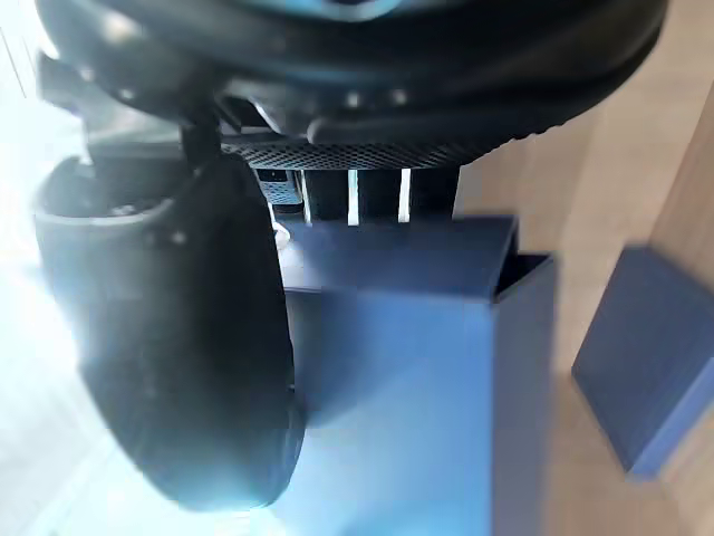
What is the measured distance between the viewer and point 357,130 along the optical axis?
5.6 cm

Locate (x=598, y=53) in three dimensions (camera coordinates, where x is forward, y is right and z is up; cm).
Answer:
(4.9, 3.5, 3.2)

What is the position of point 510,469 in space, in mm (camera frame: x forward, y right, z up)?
(74, 32, -43)

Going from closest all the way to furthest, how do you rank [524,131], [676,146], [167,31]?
[167,31]
[524,131]
[676,146]

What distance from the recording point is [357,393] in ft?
0.232

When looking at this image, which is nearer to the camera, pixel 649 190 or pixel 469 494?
pixel 469 494

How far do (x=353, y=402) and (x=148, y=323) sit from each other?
0.044m

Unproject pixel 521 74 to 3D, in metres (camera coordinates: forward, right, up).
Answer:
(0.048, 0.023, 0.028)

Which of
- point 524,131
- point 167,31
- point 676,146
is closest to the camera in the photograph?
point 167,31

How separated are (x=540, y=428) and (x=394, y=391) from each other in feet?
0.144

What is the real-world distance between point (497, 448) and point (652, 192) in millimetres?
593

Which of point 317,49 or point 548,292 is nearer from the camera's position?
point 317,49

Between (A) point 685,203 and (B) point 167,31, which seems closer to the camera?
(B) point 167,31

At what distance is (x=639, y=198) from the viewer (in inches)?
19.40

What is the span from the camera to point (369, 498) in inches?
3.43

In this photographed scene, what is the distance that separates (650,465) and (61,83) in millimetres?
692

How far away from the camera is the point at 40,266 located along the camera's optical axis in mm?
43

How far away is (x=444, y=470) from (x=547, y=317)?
0.042 metres

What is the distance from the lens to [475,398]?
0.063 metres

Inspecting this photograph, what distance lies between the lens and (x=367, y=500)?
0.088 metres

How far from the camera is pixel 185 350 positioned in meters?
0.046

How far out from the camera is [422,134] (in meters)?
0.059
